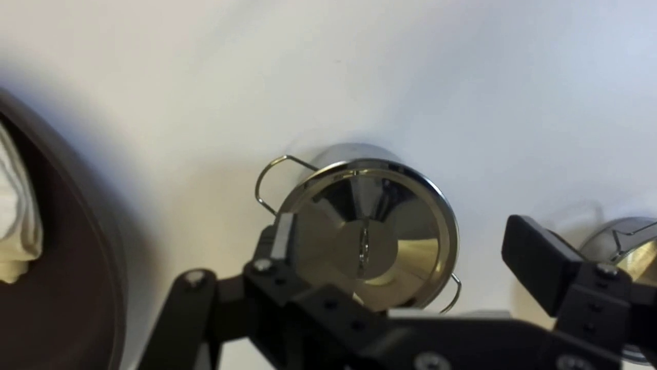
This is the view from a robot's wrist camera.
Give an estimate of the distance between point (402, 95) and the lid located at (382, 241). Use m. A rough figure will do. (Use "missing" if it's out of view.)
roughly 0.10 m
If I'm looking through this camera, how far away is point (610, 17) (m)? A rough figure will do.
About 0.23 m from the camera.
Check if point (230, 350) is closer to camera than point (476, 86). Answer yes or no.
No
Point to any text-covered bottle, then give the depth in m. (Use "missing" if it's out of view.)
missing
